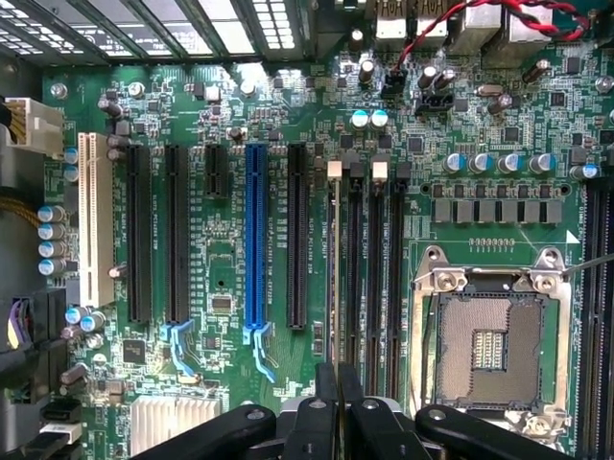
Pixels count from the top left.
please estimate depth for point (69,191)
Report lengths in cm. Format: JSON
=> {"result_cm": 19.5}
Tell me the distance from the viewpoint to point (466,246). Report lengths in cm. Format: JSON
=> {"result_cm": 18.6}
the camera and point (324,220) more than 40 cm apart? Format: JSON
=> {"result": false}
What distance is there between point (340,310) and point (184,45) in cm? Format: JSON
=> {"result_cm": 14.8}
